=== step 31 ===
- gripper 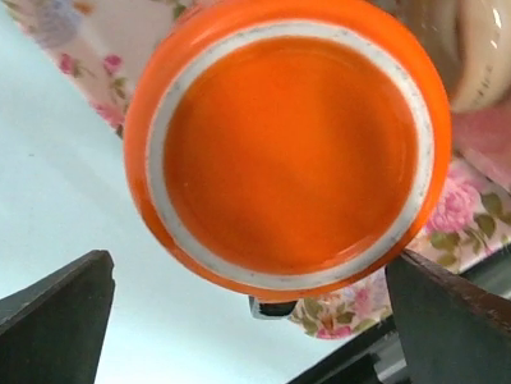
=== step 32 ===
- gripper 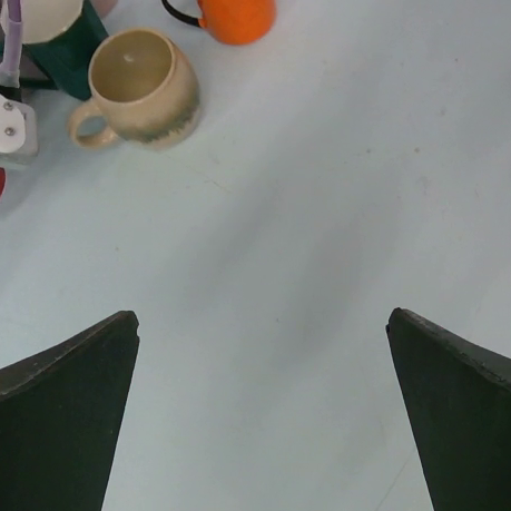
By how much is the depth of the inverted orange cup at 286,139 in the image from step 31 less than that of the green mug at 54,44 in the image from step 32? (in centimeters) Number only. 28.2
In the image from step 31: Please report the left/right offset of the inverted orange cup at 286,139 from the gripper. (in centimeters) right by 0.9
